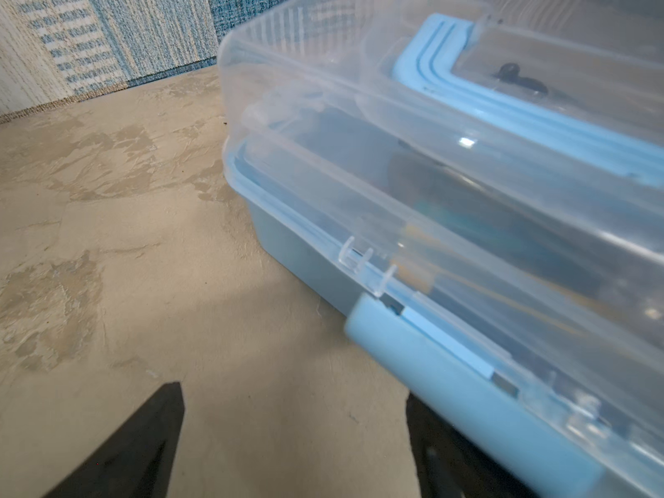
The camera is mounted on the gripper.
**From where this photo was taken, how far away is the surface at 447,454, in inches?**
3.0 inches.

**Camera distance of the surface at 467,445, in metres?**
0.071 metres.

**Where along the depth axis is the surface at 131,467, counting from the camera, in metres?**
0.063 metres.

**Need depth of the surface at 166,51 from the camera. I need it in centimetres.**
33.4 centimetres.

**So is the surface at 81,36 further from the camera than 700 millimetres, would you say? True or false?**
False.

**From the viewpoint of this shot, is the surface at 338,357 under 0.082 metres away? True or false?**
False.

